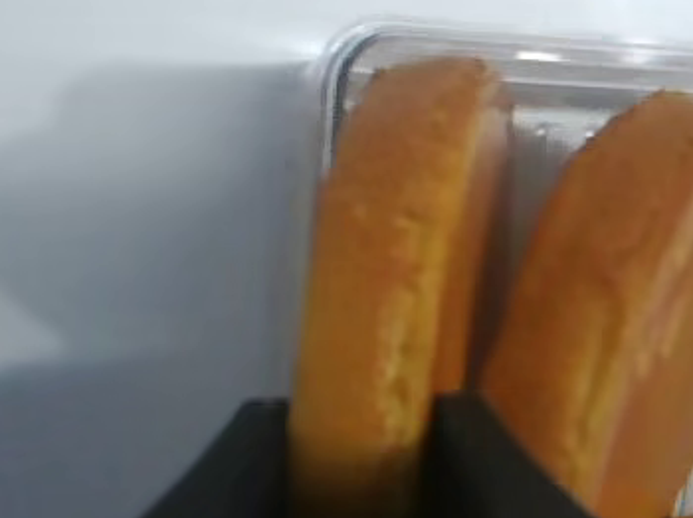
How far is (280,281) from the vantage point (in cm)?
19.2

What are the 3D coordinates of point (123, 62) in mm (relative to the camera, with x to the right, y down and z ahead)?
(-40, -35, 176)

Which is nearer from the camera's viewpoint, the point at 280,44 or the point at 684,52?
the point at 280,44

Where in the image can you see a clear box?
(547, 50)

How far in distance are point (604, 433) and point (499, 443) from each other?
2.8 cm

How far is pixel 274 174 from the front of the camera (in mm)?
187

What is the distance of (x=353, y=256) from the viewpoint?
0.109 metres

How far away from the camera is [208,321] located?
0.189 meters

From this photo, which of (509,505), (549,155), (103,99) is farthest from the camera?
(549,155)

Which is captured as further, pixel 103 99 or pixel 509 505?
pixel 103 99

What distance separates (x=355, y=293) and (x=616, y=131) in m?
0.058

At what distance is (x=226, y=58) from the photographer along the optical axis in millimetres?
181

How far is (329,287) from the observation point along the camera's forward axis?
0.357ft

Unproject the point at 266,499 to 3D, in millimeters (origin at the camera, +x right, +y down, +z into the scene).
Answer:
(-8, 24, 97)

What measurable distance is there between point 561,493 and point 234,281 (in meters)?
0.107

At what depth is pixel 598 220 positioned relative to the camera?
13.4 cm

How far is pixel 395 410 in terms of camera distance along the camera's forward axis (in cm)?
10.6

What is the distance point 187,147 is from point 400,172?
0.256ft
